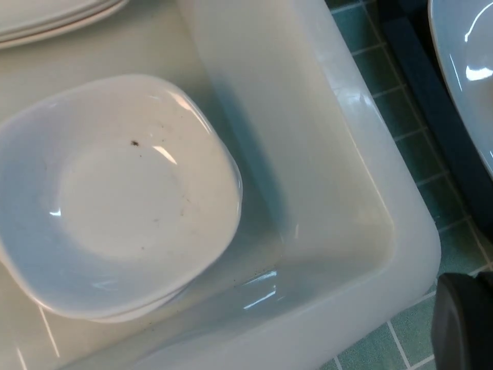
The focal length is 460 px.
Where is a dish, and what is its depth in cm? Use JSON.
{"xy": [109, 186], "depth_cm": 27.2}
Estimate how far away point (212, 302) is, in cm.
31.0
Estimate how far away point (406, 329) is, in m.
0.339
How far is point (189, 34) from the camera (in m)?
0.353
